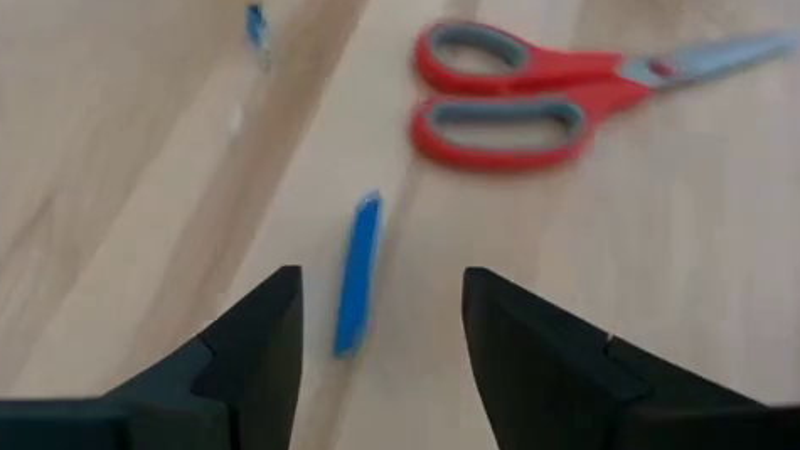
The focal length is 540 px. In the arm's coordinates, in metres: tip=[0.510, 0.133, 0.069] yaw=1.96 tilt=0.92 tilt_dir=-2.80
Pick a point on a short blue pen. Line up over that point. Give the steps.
Short blue pen: pixel (357, 275)
Going straight down, the gripper lands at: (350, 369)
Gap right in the image ≈ 0.002 m
Gap up in the image ≈ 0.027 m
Image right, in the arm's axes = (cos(yaw), sin(yaw)) = (cos(1.96), sin(1.96)) = (-0.379, 0.925)
Image up, in the arm's axes = (-sin(yaw), cos(yaw)) = (-0.925, -0.379)
Move = gap right × image right + gap up × image up = 0.002 × (-0.379, 0.925) + 0.027 × (-0.925, -0.379) = (-0.026, -0.008) m
Target = tip + move = (0.510, 0.133) + (-0.026, -0.008) = (0.484, 0.125) m
Distance to move = √((-0.026)² + (-0.008)²) = 0.027 m
Lined up already (within 0.02 m)? 0.027 ≥ 0.02, so no
